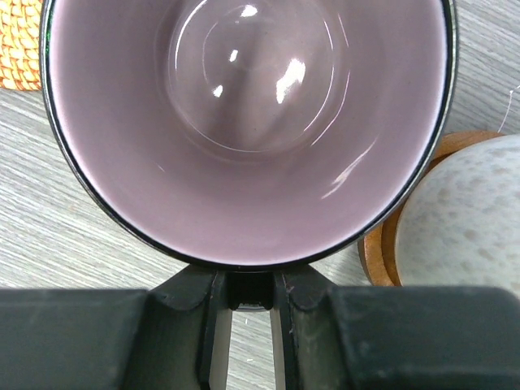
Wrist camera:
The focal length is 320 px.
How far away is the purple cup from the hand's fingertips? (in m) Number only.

0.047

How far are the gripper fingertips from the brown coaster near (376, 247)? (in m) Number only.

0.068

